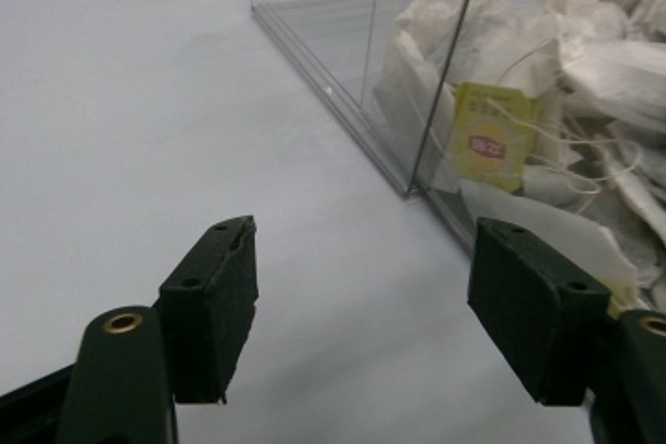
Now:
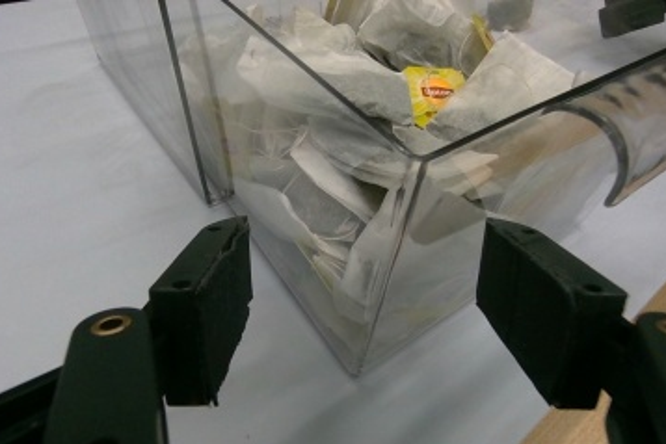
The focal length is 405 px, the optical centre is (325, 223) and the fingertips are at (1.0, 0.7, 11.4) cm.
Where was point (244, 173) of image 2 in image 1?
[506, 182]
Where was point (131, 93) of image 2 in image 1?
[295, 53]
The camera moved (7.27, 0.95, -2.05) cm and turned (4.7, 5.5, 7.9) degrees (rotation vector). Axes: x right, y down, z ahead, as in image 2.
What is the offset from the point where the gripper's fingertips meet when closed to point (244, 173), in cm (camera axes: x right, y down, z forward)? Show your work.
Match in image 1: (506, 182)
Lens distortion: small
With the camera's turn undone = (506, 182) rotated by (-4.7, -5.5, -7.9) degrees = (455, 195)
Parallax in x = 455 - 244 = 211 px
Pixels from centre = 455 - 325 = 130 px
Depth = (focal length * move right - pixels from centre * move ahead) / parallax = (405 * 7.27 - 130 * (-2.05)) / 211 = (2944.35 - (-266.5)) / 211 = 3210.85 / 211 = 15.2 cm
Right of the camera = (x - centre x) * depth / focal length = (244 - 325) * 15.2 / 405 = -3.0 cm
Down from the camera = (y - centre y) * depth / focal length = (173 - 223) * 15.2 / 405 = -1.9 cm
Offset = (right, down, depth) - fingertips = (-3.0, -1.9, 15.2) - (1.0, 0.7, 11.4) = (-4.0, -2.6, 3.8) cm
Between the fingers? no
